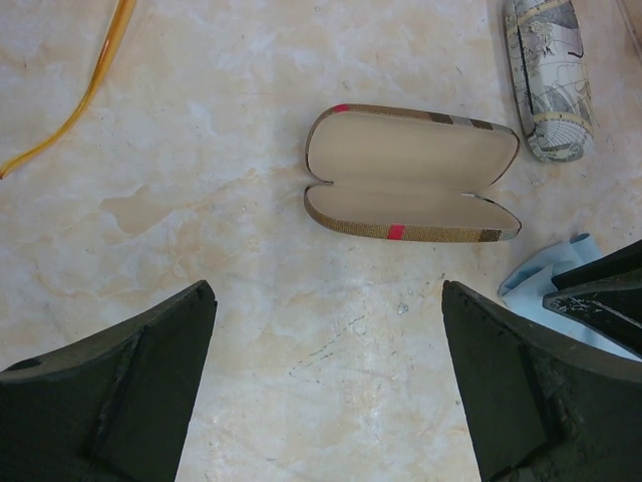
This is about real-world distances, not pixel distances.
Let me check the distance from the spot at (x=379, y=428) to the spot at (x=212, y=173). ~22.1 centimetres
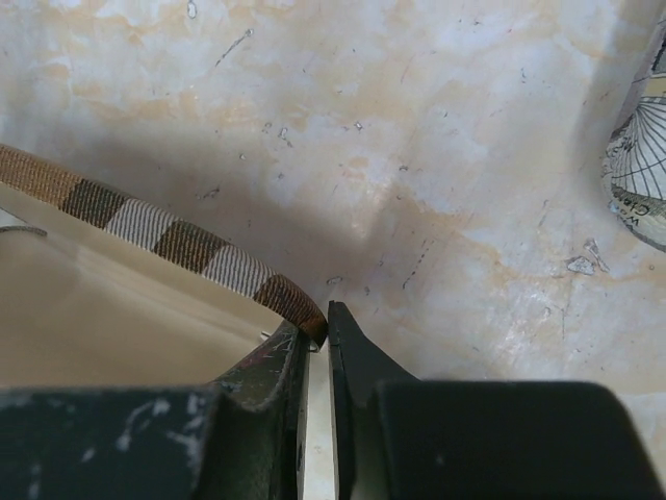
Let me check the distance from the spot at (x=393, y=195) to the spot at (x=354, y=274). ~3.3 centimetres
